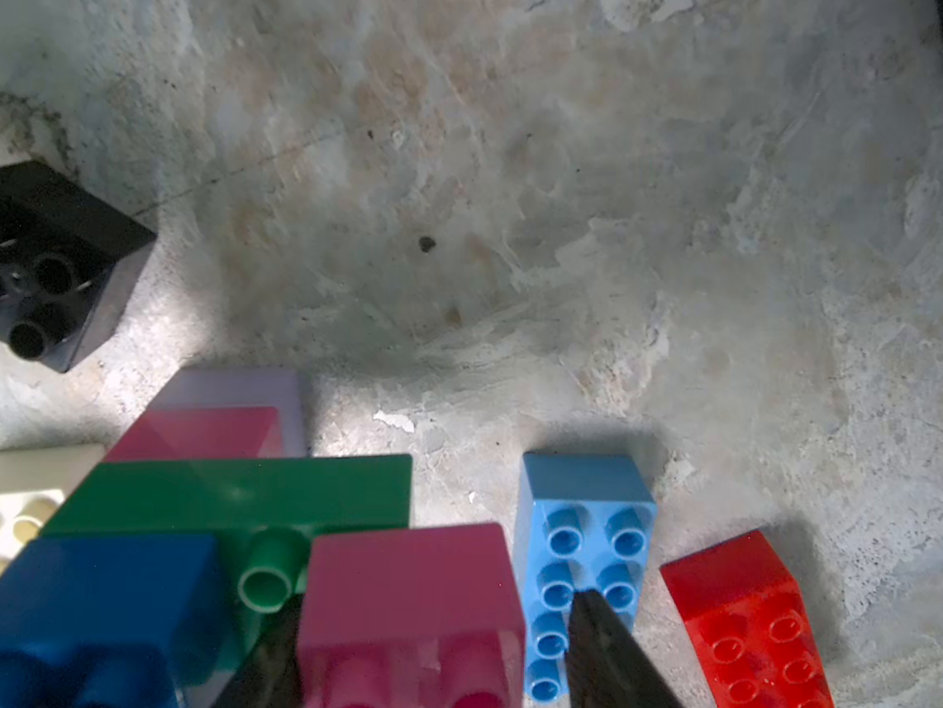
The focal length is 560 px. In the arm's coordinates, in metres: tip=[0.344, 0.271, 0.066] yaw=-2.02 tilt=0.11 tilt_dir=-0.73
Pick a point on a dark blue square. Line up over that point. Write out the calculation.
Dark blue square: at (87, 611)
Spot straight below the gripper: (436, 620)
Offset right in the picture ≈ -0.050 m
Offset up in the picture ≈ 0.014 m
Picture right, in the arm's axes = (cos(yaw), sin(yaw)) = (cos(-2.02), sin(-2.02)) = (-0.434, -0.901)
Picture up, in the arm's axes = (-sin(yaw), cos(yaw)) = (0.901, -0.434)
Move = offset right × picture right + offset up × picture up = -0.050 × (-0.434, -0.901) + 0.014 × (0.901, -0.434) = (0.034, 0.039) m
Goal = tip + move = (0.344, 0.271) + (0.034, 0.039) = (0.378, 0.310) m
Distance to move = √(0.034² + 0.039²) = 0.052 m
Lined up before the move (within 0.02 m)? 0.052 ≥ 0.02, so no
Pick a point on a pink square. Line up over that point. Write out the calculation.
Pink square: at (410, 611)
Spot straight below the gripper: (436, 620)
Offset right in the picture ≈ -0.004 m
Offset up in the picture ≈ 0.017 m
Picture right, in the arm's axes = (cos(yaw), sin(yaw)) = (cos(-2.02), sin(-2.02)) = (-0.434, -0.901)
Picture up, in the arm's axes = (-sin(yaw), cos(yaw)) = (0.901, -0.434)
Move = offset right × picture right + offset up × picture up = -0.004 × (-0.434, -0.901) + 0.017 × (0.901, -0.434) = (0.017, -0.004) m
Goal = tip + move = (0.344, 0.271) + (0.017, -0.004) = (0.361, 0.267) m
Distance to move = √(0.017² + (-0.004)²) = 0.017 m
Lined up before the move (within 0.02 m)? 0.017 < 0.02, so yes
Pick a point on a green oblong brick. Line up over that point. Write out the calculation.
Green oblong brick: at (224, 501)
Spot straight below the gripper: (436, 620)
Offset right in the picture ≈ -0.037 m
Offset up in the picture ≈ 0.015 m
Picture right, in the arm's axes = (cos(yaw), sin(yaw)) = (cos(-2.02), sin(-2.02)) = (-0.434, -0.901)
Picture up, in the arm's axes = (-sin(yaw), cos(yaw)) = (0.901, -0.434)
Move = offset right × picture right + offset up × picture up = -0.037 × (-0.434, -0.901) + 0.015 × (0.901, -0.434) = (0.030, 0.027) m
Goal = tip + move = (0.344, 0.271) + (0.030, 0.027) = (0.374, 0.298) m
Distance to move = √(0.030² + 0.027²) = 0.040 m
Lined up before the move (within 0.02 m)? 0.040 ≥ 0.02, so no
